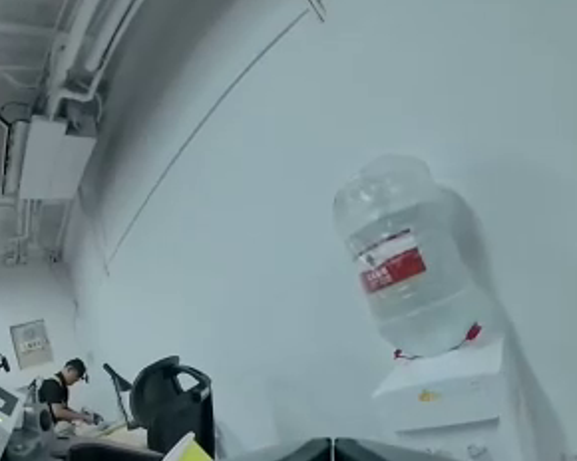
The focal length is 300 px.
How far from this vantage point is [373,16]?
845 millimetres

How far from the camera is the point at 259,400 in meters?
1.183

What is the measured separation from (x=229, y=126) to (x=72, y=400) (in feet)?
12.541

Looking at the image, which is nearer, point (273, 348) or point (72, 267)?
point (273, 348)

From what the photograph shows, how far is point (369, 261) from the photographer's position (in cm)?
62.9

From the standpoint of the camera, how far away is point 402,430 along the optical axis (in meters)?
0.511

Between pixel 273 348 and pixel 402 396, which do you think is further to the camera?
pixel 273 348

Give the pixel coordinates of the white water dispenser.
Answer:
[458, 398]

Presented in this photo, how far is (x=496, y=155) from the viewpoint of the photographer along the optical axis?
0.628m

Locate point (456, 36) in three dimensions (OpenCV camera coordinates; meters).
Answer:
(0.424, -0.543, 0.684)

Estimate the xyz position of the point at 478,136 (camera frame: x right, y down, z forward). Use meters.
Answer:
(0.459, -0.252, 0.656)

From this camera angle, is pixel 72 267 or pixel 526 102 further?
pixel 72 267

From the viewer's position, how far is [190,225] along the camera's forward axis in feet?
4.740

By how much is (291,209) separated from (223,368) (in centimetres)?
83.6

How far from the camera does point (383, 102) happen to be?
2.713ft

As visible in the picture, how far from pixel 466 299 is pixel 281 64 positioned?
39.52 inches

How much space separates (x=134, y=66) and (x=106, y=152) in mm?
655

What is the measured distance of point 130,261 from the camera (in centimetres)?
193.4
